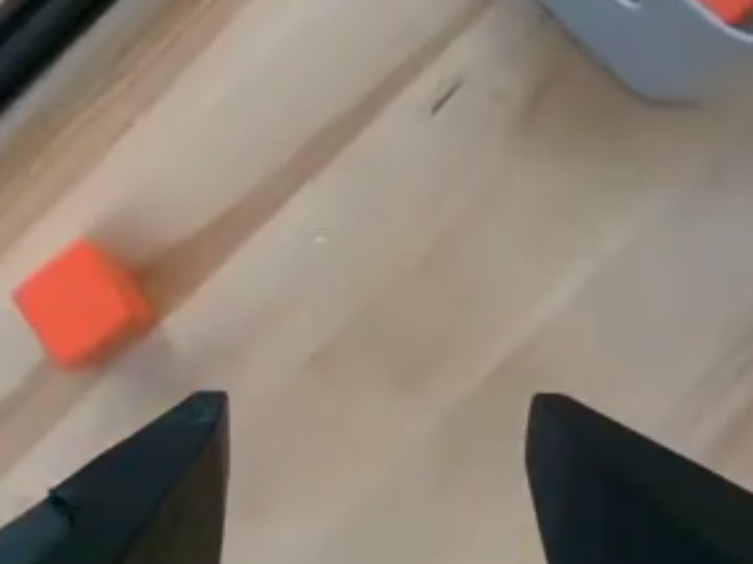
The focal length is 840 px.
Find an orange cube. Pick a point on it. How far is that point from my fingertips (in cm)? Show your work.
Where the fingertips would meet: at (394, 436), depth ≈ 11.0 cm
Orange cube: at (81, 301), depth ≈ 26.6 cm
Ahead = object depth - fingertip depth = 26.6 - 11.0 = 15.6 cm
Right of the fingertips ≈ -8.5 cm
Down from the fingertips ≈ -1.6 cm
Straight-line distance = √(ahead² + right² + down²) = √(15.6² + (-8.5)² + (-1.6)²) = 17.8 cm
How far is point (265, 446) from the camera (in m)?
0.283
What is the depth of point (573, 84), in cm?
28.0
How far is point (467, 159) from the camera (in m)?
0.282
